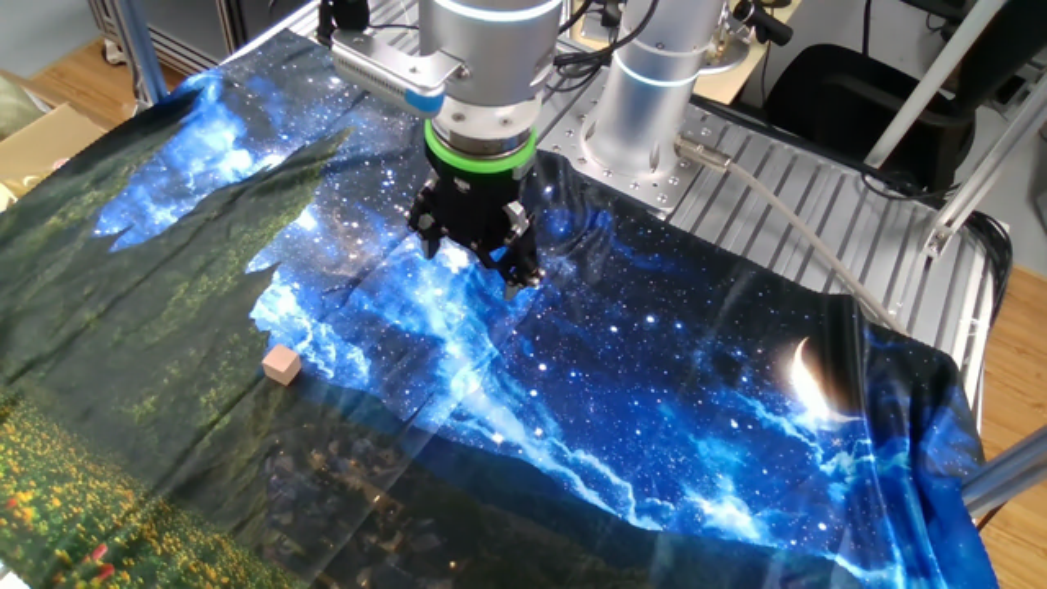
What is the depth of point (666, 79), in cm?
101.1
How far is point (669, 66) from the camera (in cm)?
99.4
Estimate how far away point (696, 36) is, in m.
0.964
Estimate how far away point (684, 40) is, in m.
0.963
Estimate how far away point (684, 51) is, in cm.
97.8
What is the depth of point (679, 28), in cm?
95.0
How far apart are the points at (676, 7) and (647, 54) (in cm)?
7.7
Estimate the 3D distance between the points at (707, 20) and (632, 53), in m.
0.107
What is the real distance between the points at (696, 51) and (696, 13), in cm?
6.1
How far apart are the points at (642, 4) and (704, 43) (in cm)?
10.0
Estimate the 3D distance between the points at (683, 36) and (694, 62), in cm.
5.5
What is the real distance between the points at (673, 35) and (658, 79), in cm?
6.9
